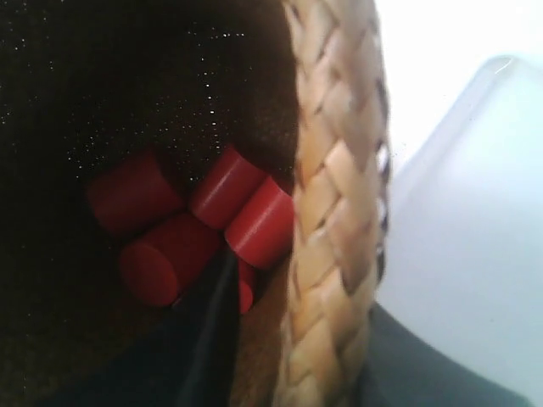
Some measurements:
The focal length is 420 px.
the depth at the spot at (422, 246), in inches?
12.7 inches.

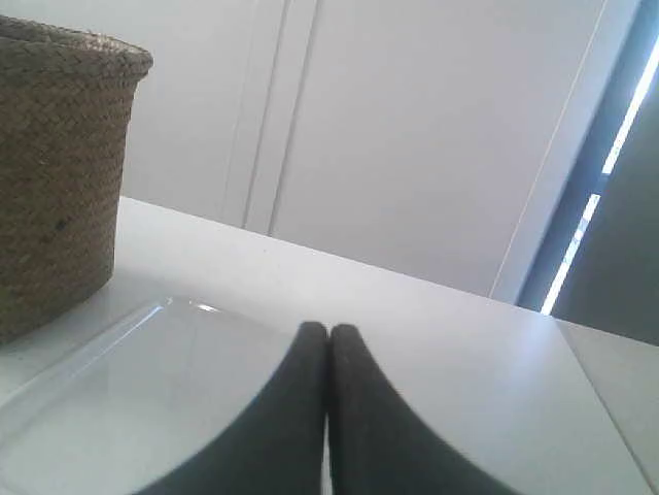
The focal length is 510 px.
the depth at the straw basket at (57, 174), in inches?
15.6 inches.

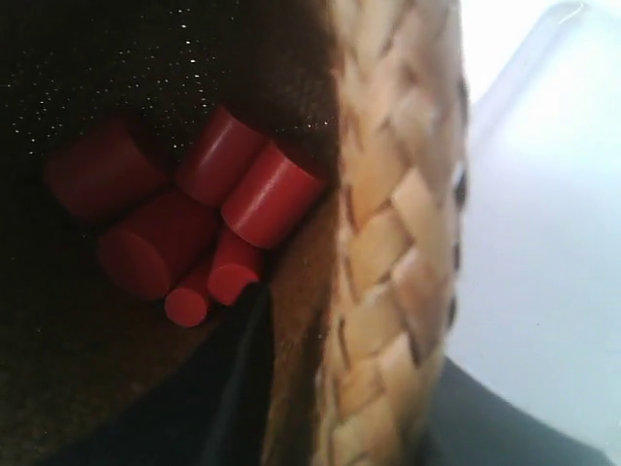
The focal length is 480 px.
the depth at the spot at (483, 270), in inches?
12.0 inches.

